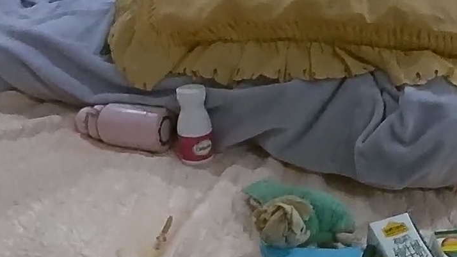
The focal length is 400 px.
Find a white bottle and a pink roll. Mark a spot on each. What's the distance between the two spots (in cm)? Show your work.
White bottle: at (194, 125), depth: about 54.1 cm
Pink roll: at (123, 125), depth: about 57.7 cm
Gap in the image plane: about 10.6 cm
Depth gap = 57.7 - 54.1 = 3.6 cm
Total distance = sqrt(gap in the image plane^2 + depth gap^2) = sqrt(10.6^2 + 3.6^2) = 11.2 cm
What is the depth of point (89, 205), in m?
0.470
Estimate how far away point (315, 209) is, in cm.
38.4
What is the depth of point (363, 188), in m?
0.473
